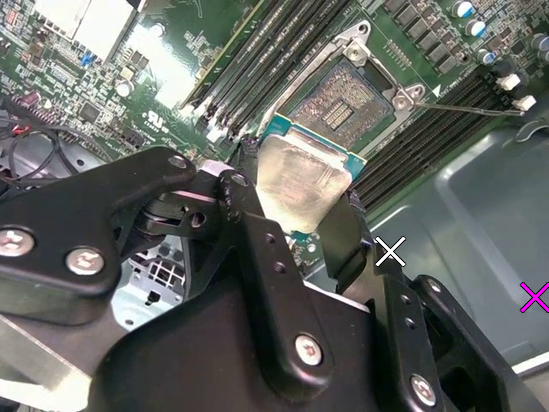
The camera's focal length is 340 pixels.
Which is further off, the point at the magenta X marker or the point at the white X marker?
point at the magenta X marker

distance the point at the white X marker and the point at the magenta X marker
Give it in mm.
98

